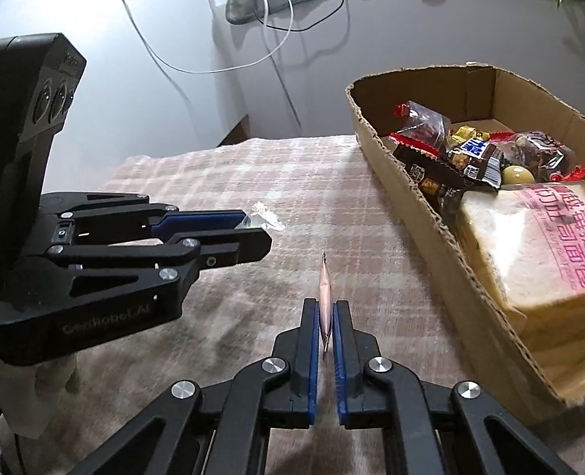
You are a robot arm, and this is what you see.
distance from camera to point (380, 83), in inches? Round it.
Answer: Point (380, 83) sits 8 inches from the camera.
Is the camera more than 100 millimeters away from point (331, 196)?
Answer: yes
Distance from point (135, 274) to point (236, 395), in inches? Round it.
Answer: The segment joining point (236, 395) and point (135, 274) has a length of 2 inches.
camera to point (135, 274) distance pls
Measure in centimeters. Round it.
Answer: Point (135, 274) has a depth from the camera of 9 centimeters.
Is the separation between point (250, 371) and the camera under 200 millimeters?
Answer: yes
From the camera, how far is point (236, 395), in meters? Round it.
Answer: The camera sees point (236, 395) at a depth of 0.07 meters.
